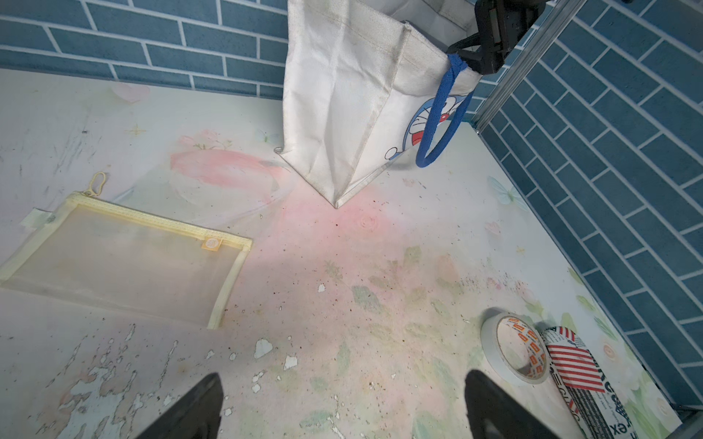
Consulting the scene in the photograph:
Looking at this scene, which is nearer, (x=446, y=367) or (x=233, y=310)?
(x=233, y=310)

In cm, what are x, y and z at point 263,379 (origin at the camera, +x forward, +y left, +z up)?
(26.9, 8.8, -14.7)

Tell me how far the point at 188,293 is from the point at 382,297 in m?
0.249

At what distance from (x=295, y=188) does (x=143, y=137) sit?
0.241m

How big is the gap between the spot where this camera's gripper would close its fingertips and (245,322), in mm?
232

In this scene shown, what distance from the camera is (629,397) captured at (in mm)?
403

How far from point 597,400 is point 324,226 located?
0.441 meters

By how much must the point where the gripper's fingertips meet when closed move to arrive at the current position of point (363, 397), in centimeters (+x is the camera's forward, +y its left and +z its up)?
(19.2, -2.3, -12.7)

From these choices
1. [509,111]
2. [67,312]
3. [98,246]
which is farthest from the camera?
[509,111]

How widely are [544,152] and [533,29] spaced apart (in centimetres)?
27.1

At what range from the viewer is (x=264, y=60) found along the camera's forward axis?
0.485m

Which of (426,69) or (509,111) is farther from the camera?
(509,111)

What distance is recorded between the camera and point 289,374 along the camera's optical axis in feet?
0.913

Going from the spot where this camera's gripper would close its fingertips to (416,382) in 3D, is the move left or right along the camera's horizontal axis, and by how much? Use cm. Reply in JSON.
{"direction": "right", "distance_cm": 9.1}

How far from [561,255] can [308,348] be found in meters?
0.581

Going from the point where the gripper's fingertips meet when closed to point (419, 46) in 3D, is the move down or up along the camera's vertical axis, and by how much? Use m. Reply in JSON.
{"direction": "up", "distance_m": 0.232}

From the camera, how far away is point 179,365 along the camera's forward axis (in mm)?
255

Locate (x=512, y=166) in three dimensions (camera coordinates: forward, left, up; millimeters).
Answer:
(706, -482, 184)

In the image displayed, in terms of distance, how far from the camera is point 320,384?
28.1 cm

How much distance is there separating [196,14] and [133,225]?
0.340 metres

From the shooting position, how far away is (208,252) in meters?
0.319

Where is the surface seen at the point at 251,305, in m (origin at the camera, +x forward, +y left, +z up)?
(0.303, 0.113, -0.081)

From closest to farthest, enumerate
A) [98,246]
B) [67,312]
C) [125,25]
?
1. [67,312]
2. [98,246]
3. [125,25]

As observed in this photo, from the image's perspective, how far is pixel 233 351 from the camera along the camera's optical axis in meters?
0.274

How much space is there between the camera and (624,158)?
50.0cm

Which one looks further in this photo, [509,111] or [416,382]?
[509,111]

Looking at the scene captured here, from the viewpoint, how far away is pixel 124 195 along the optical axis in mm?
327
